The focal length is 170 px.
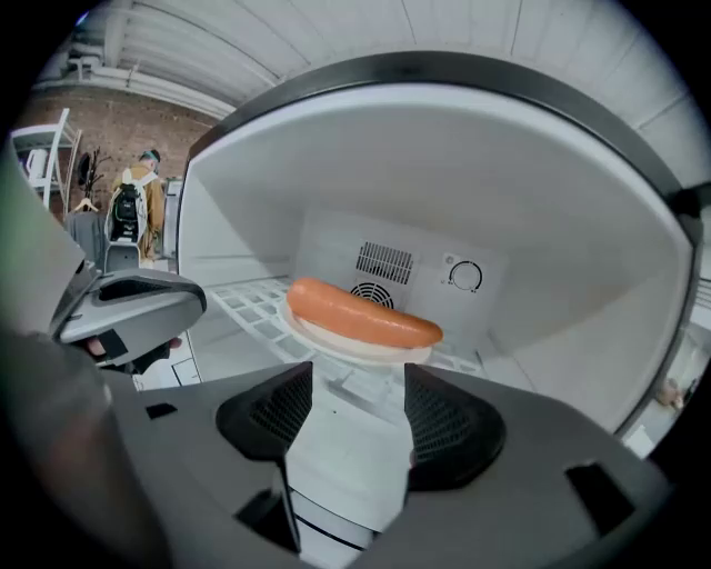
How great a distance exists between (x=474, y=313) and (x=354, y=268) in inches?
7.34

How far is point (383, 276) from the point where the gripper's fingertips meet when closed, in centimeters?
15.8

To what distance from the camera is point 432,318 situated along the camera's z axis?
0.734 ft

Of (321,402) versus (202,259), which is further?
(321,402)

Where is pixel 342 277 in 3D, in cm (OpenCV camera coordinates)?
(-2.4, -0.8, 27.1)

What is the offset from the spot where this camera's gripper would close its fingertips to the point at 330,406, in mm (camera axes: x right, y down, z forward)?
(-51, 215, 206)

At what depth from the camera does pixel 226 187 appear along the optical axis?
0.150 m

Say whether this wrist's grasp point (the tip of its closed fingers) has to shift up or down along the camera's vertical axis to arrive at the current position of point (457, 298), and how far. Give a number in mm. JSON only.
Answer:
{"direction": "up", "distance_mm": 31}

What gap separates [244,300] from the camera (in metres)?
0.189

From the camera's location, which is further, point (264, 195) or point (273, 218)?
point (273, 218)

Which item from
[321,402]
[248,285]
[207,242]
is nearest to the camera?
[207,242]

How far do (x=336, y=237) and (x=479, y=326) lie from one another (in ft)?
0.827

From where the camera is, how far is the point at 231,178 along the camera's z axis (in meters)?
0.131

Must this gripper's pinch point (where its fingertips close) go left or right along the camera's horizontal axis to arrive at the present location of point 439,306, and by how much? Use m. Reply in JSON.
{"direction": "right", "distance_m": 0.121}

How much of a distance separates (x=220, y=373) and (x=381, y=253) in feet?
1.098

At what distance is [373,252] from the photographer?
24.5cm

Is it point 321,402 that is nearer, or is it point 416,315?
point 416,315

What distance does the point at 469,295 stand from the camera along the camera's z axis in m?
0.199

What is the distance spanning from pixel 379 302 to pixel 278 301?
5.77 inches

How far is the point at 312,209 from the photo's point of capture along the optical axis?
270 millimetres

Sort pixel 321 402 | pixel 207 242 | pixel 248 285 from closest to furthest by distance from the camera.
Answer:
pixel 207 242 < pixel 248 285 < pixel 321 402

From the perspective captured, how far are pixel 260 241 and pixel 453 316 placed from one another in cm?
29.8

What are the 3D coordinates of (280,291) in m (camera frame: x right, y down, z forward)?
(-0.120, 0.015, 0.247)

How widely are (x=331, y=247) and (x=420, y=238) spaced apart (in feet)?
0.458

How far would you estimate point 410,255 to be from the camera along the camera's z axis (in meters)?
0.224

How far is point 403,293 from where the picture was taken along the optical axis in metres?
0.236

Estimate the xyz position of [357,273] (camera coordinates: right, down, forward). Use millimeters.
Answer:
(0, -13, 261)
